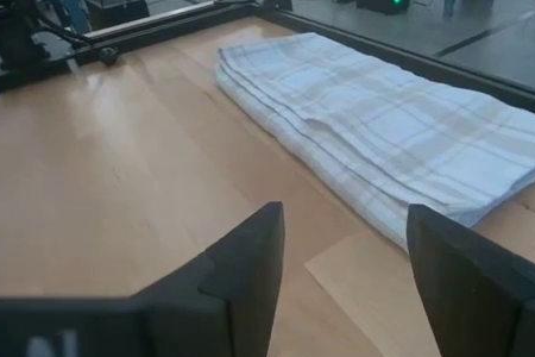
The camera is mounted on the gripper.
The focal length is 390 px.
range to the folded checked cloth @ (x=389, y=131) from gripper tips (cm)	21.1
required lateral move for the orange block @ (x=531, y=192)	can't see any orange block
